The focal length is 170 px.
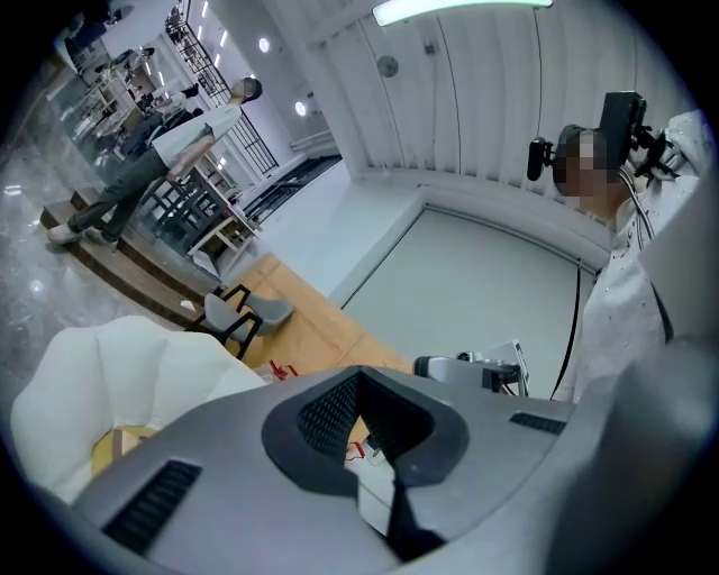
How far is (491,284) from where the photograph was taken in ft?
3.62

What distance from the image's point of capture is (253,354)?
1150 millimetres

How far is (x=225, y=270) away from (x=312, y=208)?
1.40m

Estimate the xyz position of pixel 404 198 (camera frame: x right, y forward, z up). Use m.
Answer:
(0.509, 1.689, 0.949)

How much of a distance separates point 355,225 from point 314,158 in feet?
19.48

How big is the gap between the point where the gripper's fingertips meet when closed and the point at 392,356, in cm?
86.9

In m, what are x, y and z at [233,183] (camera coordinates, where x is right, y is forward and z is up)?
(-5.226, 5.500, 4.266)

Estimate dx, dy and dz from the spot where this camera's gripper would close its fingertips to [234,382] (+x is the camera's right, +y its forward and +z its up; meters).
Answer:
(-0.411, 0.324, -0.263)

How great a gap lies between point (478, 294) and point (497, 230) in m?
0.78

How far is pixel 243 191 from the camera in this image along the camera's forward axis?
5.37 m

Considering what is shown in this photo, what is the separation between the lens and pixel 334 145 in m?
4.45

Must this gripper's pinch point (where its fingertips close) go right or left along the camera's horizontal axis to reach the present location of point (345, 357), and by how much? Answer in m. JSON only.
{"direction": "left", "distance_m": 0.083}

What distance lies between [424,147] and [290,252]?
1.88 metres

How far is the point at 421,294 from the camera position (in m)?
1.26

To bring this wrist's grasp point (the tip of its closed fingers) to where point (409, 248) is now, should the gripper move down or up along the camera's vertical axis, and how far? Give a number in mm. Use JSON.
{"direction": "up", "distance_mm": 398}

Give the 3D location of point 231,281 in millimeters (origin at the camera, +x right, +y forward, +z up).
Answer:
(-1413, 1644, 45)

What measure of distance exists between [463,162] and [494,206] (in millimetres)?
562

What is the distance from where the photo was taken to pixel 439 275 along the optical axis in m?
1.29

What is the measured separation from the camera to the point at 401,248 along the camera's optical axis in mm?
1564

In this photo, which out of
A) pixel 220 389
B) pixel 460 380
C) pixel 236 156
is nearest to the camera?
pixel 460 380

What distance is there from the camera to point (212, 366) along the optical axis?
408 mm

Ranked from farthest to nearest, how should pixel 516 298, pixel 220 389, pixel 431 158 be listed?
pixel 431 158 → pixel 516 298 → pixel 220 389

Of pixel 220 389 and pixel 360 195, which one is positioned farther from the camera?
pixel 360 195

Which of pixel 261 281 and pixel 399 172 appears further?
pixel 399 172

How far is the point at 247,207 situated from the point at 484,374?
256.44 inches

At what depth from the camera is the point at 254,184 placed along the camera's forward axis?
5.41 meters
